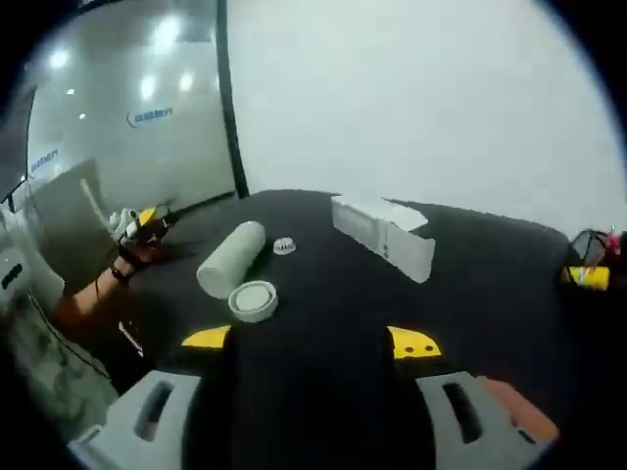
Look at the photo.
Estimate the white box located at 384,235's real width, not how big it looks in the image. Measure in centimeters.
Around 9.0 cm
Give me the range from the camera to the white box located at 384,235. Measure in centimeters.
Around 29.0 cm
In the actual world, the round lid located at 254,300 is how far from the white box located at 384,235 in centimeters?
Around 20.0 cm
